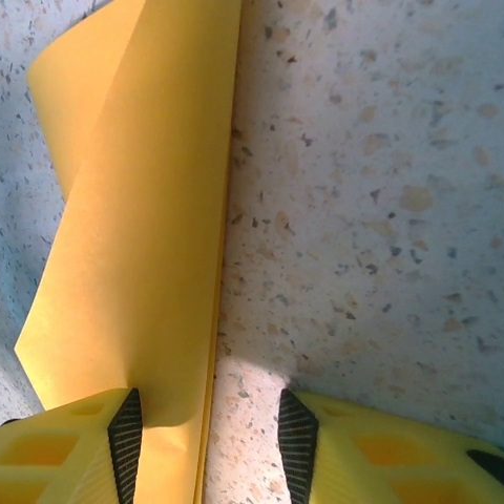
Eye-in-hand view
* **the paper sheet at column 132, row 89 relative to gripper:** left 2cm, then up 7cm, then forward 2cm
